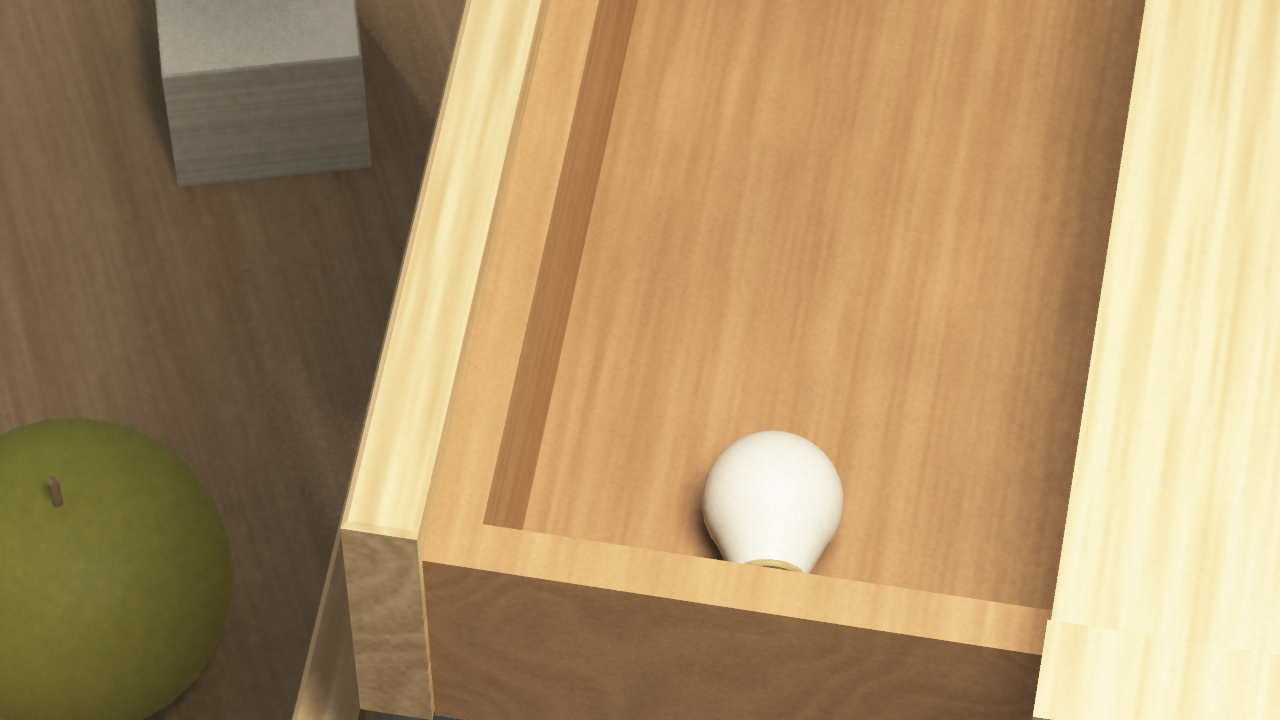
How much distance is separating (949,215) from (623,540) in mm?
86

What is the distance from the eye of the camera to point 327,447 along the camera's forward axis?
125.0 cm

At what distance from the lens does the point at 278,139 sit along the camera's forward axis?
127.7 centimetres

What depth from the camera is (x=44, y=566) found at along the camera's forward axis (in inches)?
45.49

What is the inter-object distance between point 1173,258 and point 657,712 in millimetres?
113

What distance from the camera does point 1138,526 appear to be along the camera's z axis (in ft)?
2.471

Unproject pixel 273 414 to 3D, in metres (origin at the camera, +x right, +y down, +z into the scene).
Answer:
(-0.091, 0.014, 1.255)

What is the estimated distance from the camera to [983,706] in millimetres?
792

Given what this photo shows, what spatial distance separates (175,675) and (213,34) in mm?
174

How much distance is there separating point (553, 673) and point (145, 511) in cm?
37.1

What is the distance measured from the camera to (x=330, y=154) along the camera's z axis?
1286 millimetres

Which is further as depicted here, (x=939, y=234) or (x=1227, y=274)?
(x=939, y=234)

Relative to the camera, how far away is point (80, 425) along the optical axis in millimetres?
1182

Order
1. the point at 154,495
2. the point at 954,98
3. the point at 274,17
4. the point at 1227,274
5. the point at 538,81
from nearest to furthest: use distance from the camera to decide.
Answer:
the point at 1227,274
the point at 538,81
the point at 954,98
the point at 154,495
the point at 274,17

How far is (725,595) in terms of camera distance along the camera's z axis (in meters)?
0.781

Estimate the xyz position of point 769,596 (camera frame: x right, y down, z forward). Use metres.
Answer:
(0.020, 0.037, 0.780)

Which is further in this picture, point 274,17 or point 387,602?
point 274,17
